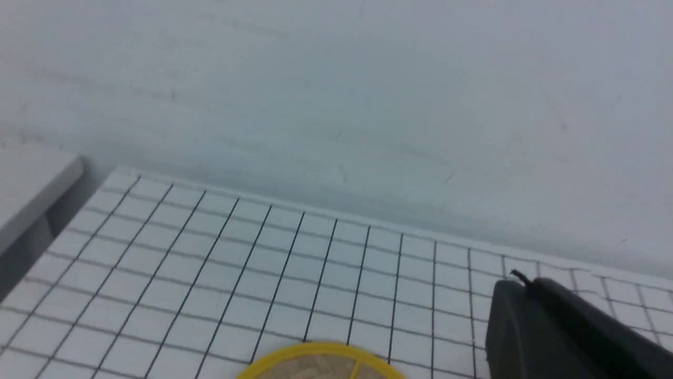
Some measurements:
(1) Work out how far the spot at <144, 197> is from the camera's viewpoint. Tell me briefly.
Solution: 0.64 meters from the camera.
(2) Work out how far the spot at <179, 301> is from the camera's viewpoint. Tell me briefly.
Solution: 0.53 meters from the camera.
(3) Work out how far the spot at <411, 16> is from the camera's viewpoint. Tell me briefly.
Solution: 0.49 meters from the camera.
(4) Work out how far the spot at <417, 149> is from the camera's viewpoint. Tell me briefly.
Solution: 0.59 meters from the camera.
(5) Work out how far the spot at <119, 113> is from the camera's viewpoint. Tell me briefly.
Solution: 0.63 meters from the camera.
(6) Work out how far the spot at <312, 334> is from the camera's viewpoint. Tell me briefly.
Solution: 0.52 meters from the camera.
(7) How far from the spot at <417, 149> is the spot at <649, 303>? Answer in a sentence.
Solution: It's about 0.36 meters.
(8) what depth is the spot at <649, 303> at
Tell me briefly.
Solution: Somewhere near 0.62 meters.
